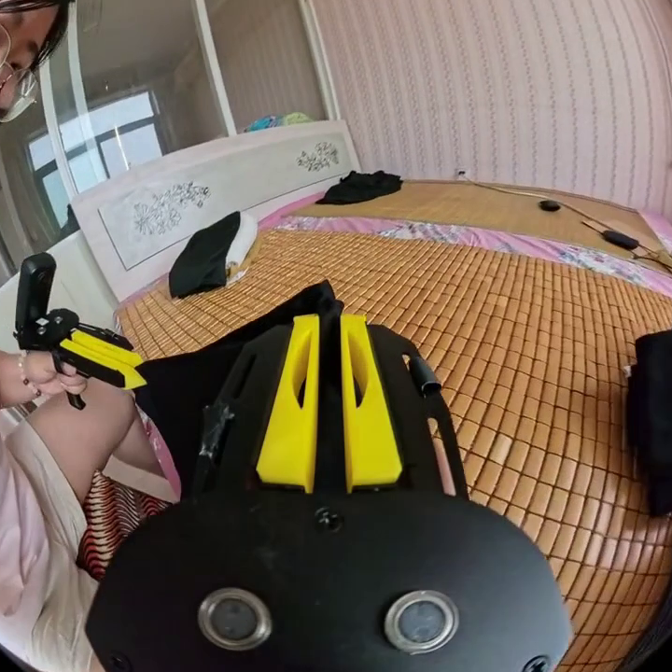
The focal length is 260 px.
Compute the depth of the spot at 384,450 in camera coordinates. Answer in centimetres. Tell me briefly.
Roughly 6.6 centimetres.
What is the distance between the camera and the spot at 396,151, in centimetres? Tell me briefly.
I'd estimate 174.2 centimetres.
Please tell me the depth of the spot at 207,189 as seen from the camera. Answer in centimetres. Tell me briefly.
Its depth is about 126.1 centimetres.
From the camera's point of view, how much farther is the spot at 310,85 than the spot at 525,206, in centimetres? Tell me briefly.
Roughly 57.3 centimetres farther from the camera.
Guess how far the spot at 112,259 is from the lens. Answer in centimetres. Tell me briefly.
It's about 102.2 centimetres away.
In this photo, does the spot at 347,290 lie less than 100 centimetres from the point the shot was taken from?
yes
